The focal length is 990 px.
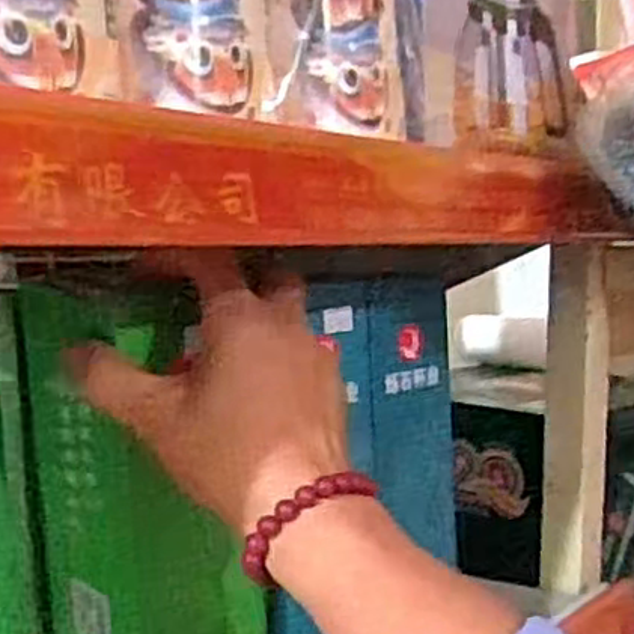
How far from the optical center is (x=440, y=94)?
1.504 feet

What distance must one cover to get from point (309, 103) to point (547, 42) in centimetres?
22.1

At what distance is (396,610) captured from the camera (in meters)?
0.324

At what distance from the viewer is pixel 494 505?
0.734 metres

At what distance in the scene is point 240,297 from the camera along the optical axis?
0.388 meters

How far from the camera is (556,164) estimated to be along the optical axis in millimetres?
532

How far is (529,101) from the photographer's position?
52.6 cm

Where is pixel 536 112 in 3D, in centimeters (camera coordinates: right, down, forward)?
(11.8, -10.9, 53.3)

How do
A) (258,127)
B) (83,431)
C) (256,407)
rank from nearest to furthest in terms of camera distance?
1. (258,127)
2. (256,407)
3. (83,431)

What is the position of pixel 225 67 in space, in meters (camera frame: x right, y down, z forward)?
(-0.029, -0.082, 0.344)

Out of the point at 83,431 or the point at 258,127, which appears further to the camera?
the point at 83,431

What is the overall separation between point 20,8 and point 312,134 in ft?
0.344

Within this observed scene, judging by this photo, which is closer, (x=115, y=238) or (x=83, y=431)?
(x=115, y=238)

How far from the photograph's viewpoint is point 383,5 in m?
0.402

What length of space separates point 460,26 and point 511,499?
38.1cm

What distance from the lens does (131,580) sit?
44.6 centimetres

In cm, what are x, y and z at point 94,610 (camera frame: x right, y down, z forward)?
(-10.1, 13.5, 45.9)

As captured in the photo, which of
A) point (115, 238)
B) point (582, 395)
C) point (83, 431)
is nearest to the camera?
point (115, 238)

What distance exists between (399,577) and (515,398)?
1.919ft

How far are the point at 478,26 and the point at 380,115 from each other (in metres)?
0.111

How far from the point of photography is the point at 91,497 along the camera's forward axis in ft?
1.466

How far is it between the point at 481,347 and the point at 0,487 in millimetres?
601

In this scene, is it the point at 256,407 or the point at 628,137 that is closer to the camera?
the point at 256,407
